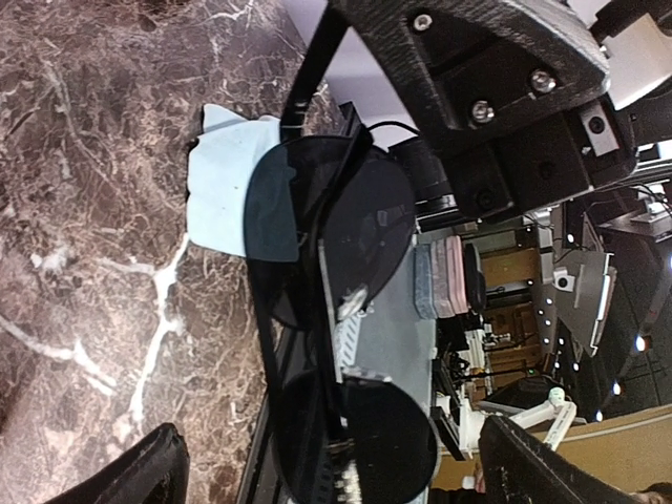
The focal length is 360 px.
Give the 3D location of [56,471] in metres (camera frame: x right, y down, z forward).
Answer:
(-0.115, 0.093, 0.103)

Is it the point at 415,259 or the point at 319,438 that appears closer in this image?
the point at 319,438

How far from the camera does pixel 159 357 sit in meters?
0.173

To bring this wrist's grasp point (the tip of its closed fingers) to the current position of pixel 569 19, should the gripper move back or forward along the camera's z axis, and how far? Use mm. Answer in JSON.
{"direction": "back", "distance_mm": 24}

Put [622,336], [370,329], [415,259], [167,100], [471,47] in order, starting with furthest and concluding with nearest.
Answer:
1. [622,336]
2. [415,259]
3. [370,329]
4. [167,100]
5. [471,47]

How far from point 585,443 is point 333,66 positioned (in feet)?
7.608

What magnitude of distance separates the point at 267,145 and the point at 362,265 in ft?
0.678

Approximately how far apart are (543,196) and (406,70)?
6.4 centimetres

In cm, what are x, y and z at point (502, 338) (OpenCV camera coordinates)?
(260.6, 126.8, 483.8)

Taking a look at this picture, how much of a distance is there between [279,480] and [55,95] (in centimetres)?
28.8

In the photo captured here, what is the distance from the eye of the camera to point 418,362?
24.77 inches

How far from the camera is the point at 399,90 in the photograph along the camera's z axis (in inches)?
3.28

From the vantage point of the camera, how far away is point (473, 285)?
2.141ft

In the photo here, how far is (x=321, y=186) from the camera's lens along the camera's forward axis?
10.6cm

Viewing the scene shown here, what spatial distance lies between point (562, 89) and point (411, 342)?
1.868 feet

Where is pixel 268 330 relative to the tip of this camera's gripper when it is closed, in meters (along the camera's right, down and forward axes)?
(-0.020, -0.031, 0.013)

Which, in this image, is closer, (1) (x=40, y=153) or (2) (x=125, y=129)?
(1) (x=40, y=153)

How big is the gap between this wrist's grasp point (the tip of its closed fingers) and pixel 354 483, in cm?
1.6

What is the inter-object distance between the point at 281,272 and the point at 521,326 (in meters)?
5.624

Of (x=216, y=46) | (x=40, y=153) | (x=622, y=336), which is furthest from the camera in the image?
(x=622, y=336)

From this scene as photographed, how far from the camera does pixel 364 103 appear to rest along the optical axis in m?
0.591

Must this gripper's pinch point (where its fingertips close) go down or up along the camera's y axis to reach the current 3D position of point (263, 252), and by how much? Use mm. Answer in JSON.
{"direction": "up", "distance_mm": 54}

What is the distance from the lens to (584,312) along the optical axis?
0.593 m

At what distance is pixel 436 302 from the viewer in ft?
2.173

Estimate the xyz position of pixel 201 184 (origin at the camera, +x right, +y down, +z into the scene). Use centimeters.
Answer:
(-8.4, -4.6, 22.6)

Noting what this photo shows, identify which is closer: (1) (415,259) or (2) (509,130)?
(2) (509,130)

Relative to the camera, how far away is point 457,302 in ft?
2.123
